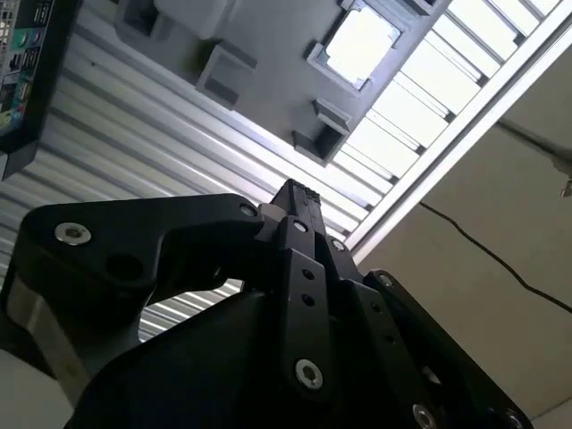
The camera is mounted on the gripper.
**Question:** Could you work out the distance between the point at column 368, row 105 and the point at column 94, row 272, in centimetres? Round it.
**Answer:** About 30 centimetres.

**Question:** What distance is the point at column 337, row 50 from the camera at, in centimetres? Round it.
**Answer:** About 28 centimetres.

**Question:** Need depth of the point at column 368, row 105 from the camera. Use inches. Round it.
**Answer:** About 13 inches.

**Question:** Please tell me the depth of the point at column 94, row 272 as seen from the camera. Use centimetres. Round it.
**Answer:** About 6 centimetres.

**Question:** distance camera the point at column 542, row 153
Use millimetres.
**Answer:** About 516 millimetres.

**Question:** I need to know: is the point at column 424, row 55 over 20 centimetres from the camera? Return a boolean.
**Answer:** True

